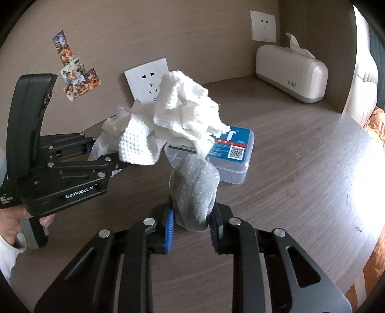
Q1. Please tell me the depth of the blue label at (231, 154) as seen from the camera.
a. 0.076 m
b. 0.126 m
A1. b.

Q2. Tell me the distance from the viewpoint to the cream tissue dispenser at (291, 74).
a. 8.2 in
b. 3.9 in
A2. a.

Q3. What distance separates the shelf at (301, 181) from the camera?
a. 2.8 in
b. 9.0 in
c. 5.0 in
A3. c.

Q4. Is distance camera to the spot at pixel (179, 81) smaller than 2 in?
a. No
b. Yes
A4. a.

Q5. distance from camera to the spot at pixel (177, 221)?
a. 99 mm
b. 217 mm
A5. a.

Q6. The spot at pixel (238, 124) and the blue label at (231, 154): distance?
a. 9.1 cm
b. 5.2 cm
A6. a.

